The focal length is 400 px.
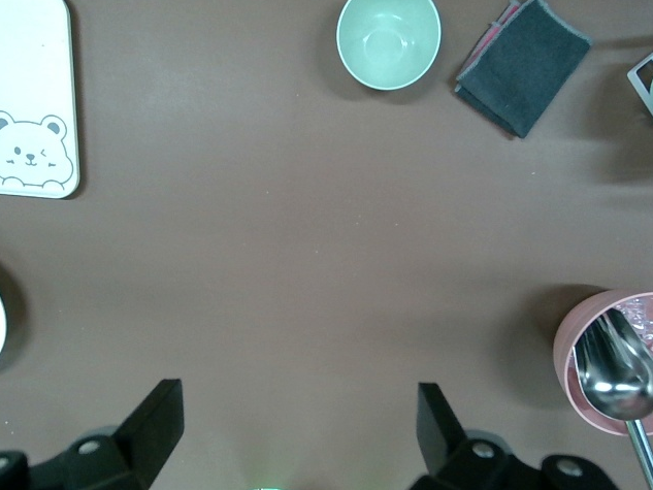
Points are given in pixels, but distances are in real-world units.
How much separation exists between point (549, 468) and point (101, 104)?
611 mm

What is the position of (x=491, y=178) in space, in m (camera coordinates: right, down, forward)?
(0.221, -0.088, 0.532)

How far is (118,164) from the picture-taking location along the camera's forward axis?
547mm

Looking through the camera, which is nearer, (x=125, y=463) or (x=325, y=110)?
(x=125, y=463)

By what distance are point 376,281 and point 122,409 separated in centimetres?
44.6

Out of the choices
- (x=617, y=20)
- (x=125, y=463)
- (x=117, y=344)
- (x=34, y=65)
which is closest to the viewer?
(x=125, y=463)

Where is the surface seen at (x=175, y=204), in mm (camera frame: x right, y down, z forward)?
(-209, -56, 555)

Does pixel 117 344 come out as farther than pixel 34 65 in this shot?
Yes

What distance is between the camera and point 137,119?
21.00 inches

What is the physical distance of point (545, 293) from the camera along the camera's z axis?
1.838 feet

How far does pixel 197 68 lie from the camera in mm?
517

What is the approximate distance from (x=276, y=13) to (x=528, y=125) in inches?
13.70

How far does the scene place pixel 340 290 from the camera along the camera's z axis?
0.571 m

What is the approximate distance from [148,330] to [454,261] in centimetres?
45.9

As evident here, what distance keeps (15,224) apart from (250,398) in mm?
424

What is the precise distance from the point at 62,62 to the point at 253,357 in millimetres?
477

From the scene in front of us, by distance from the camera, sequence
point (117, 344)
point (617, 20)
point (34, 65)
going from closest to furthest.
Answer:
point (617, 20), point (34, 65), point (117, 344)

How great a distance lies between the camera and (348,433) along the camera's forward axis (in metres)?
0.617

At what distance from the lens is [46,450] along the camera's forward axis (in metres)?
0.643

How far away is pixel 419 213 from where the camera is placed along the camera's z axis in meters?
0.545

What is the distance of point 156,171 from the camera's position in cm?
54.7

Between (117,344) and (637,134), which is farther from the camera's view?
(117,344)

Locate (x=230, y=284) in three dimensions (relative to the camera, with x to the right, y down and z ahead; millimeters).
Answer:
(-138, 56, 575)
